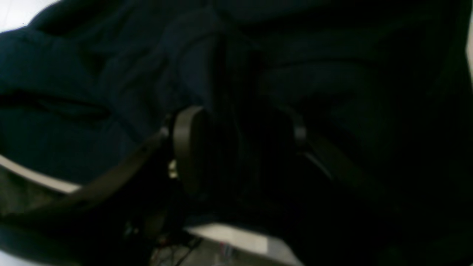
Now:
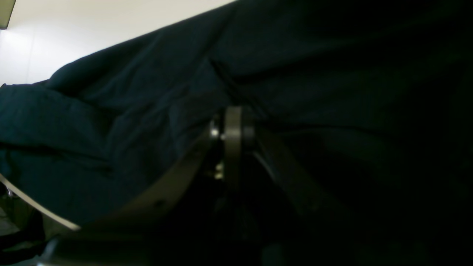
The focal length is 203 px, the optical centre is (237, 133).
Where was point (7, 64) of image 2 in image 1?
out of view
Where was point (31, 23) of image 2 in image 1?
out of view
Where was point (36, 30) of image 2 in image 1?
out of view
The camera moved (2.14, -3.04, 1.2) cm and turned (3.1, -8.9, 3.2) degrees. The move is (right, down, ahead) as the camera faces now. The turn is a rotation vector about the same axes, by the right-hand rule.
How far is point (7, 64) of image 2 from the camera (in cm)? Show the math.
Match in image 1: out of view, so can't triangulate
Depth ≈ 36.0 cm
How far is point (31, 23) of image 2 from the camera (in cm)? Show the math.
Match in image 1: out of view, so can't triangulate
Depth ≈ 31.7 cm
